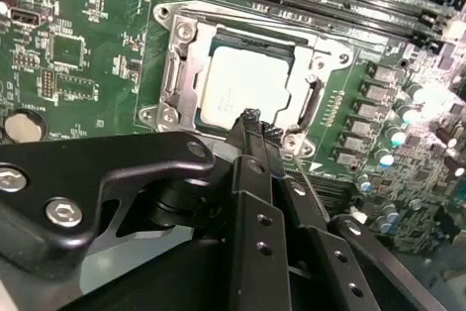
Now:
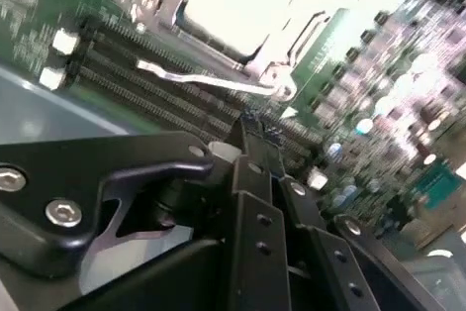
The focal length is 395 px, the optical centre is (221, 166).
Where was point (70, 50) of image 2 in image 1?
hidden
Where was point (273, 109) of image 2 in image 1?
[299, 167]
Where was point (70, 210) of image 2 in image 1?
on the gripper
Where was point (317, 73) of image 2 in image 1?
[329, 129]
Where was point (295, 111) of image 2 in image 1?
[320, 165]
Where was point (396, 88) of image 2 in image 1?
[405, 121]
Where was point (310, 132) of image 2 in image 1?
[339, 177]
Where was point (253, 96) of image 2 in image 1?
hidden
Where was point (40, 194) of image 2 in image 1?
on the gripper
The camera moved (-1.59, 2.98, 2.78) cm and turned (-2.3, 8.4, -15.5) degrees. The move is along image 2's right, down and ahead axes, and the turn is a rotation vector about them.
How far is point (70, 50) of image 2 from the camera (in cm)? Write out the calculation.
Match in image 1: hidden, so can't triangulate
Depth ≈ 18.0 cm
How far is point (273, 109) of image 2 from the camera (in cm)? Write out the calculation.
Match in image 1: (299, 167)
Lens distortion: small
Without the rotation = (299, 167) rotated by (2.3, -8.4, 15.5) degrees = (240, 164)
Disparity in y = 164 - 109 = 55 px
Pixels from centre = 164 - 166 = -2 px
Depth = (focal length × move down - pixels from centre × move ahead) / disparity = (395 × 2.98 - (-2) × 2.78) / 55 = (1177.1 - (-5.56)) / 55 = 1182.66 / 55 = 21.5 cm
